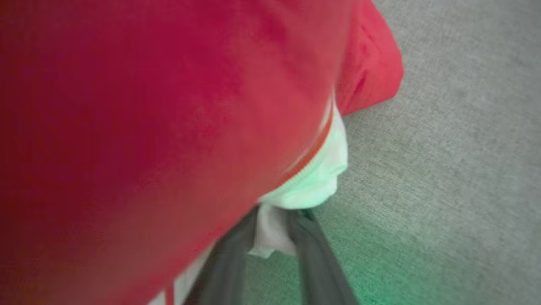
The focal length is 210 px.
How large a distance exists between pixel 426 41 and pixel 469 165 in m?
0.071

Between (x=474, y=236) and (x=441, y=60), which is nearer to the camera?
(x=474, y=236)

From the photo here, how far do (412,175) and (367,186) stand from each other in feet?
0.069

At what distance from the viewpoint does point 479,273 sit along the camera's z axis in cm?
8.3

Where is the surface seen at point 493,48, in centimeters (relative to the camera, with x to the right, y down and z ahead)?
(12.2, -6.6, 10.7)

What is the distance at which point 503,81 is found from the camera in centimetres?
10.2

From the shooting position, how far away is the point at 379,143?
0.326ft

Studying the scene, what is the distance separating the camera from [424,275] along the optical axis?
0.281 feet

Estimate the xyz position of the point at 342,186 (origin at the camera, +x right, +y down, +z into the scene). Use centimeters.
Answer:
(3.3, 0.8, 9.7)

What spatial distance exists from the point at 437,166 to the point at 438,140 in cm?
1.3

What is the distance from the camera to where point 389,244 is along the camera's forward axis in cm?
9.0

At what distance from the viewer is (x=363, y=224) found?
0.303 feet

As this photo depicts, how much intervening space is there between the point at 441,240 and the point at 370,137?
0.054m

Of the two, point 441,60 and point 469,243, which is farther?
point 441,60

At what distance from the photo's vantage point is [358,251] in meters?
0.090

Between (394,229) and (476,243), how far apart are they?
0.035 metres

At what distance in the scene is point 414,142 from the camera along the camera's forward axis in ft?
0.322

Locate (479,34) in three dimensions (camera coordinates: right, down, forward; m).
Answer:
(0.118, -0.075, 0.110)

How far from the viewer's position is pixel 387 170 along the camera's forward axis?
0.096m
